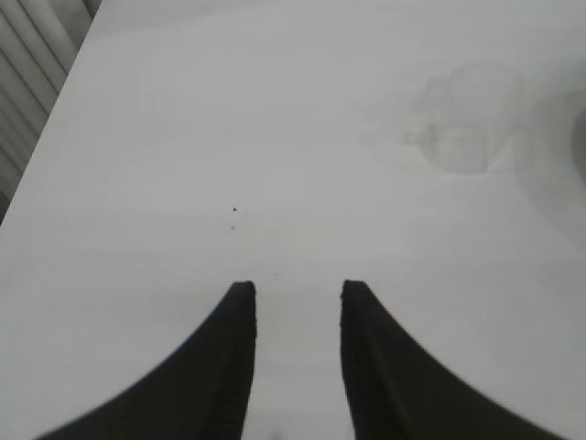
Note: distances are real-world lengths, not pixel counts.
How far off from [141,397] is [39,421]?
1.075 ft

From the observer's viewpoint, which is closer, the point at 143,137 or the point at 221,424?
the point at 221,424

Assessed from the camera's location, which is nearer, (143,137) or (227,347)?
(227,347)

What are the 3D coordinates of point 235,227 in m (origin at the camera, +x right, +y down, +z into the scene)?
(-0.055, 0.018, 0.416)

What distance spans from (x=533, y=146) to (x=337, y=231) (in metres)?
0.213

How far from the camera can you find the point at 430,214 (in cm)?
41.6

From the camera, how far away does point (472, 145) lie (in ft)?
1.510

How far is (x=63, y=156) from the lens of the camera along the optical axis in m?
0.468

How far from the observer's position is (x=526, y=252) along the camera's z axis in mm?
392

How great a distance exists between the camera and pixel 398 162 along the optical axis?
1.479 feet

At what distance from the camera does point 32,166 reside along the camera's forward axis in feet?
1.513

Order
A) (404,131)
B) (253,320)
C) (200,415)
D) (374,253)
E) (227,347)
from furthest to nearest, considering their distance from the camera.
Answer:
(404,131), (374,253), (253,320), (227,347), (200,415)

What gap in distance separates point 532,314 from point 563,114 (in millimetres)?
230

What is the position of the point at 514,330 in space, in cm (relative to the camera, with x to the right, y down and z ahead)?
(16.0, 9.1, 35.5)

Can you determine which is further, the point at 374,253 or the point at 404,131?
the point at 404,131

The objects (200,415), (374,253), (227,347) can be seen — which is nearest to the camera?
(200,415)

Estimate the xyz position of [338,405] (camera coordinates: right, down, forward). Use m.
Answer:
(0.027, 0.137, 0.330)

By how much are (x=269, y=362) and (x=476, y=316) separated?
160mm

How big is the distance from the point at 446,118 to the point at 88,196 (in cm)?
35.6

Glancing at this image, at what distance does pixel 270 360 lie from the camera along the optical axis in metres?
0.349

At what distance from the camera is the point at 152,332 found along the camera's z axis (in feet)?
1.198

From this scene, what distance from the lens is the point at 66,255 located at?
40.5cm

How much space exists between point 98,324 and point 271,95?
0.927 ft
